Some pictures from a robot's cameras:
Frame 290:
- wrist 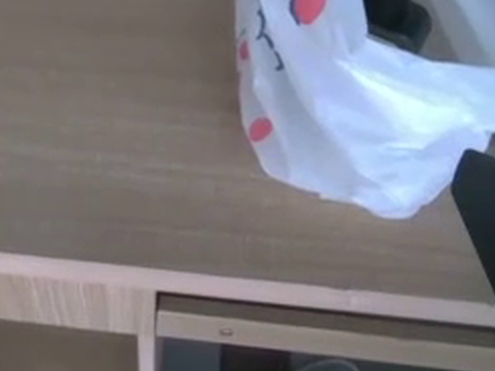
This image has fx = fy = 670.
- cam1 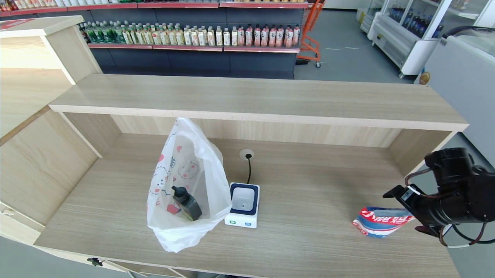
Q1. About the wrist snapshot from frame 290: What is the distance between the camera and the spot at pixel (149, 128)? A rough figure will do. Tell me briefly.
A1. 48cm or so.

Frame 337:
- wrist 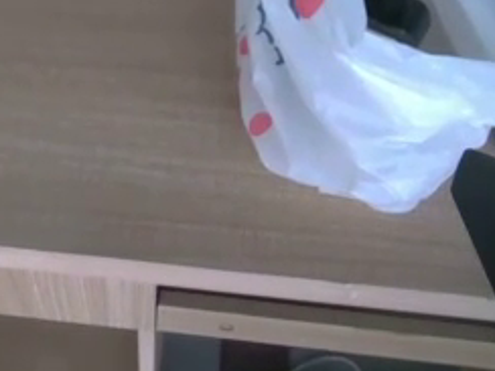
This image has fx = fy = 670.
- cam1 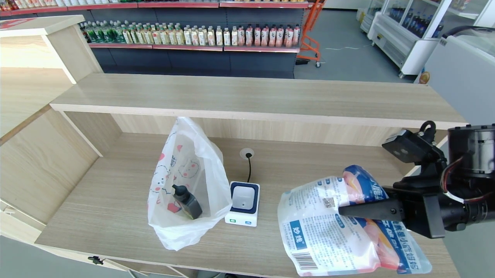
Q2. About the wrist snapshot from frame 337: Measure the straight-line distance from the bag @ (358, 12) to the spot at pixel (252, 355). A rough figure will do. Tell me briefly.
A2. About 87cm, straight-line.

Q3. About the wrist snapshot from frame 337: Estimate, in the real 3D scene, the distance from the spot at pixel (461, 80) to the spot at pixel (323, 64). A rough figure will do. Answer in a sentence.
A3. They're about 6cm apart.

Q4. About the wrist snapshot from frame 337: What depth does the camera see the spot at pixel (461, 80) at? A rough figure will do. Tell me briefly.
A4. Estimated at 34cm.

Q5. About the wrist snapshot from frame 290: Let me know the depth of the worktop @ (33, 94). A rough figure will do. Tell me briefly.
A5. Close to 48cm.

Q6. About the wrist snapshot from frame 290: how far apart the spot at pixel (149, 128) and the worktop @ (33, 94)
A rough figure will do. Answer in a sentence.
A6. That's roughly 9cm.

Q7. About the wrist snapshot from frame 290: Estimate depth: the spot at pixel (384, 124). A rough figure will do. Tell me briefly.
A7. 35cm or so.

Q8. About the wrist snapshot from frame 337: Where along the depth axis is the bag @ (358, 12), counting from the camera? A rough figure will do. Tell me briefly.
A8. About 33cm.

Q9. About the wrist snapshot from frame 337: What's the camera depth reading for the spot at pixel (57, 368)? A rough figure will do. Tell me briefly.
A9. Maybe 95cm.

